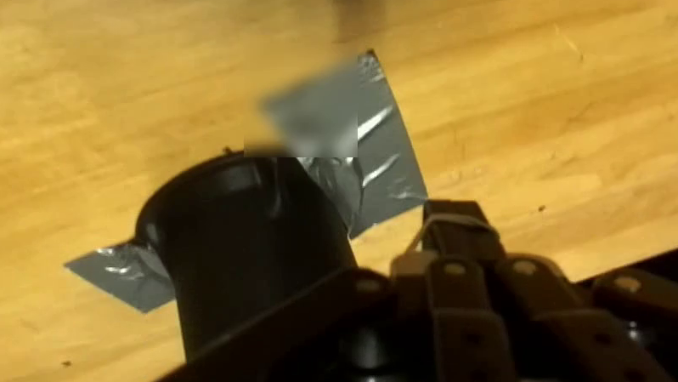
Query: So how far away from us is the surface at (138, 260) in this picture? Roughly is fine. Use a full sentence.
Result: The depth of the surface at (138, 260) is 0.29 metres.
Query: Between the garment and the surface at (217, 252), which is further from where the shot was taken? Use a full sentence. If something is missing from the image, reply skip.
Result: skip
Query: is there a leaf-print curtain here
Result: no
Query: Point to the elastic, then give the depth in m. If something is missing from the image, reply skip.
Result: (460, 219), 0.15 metres
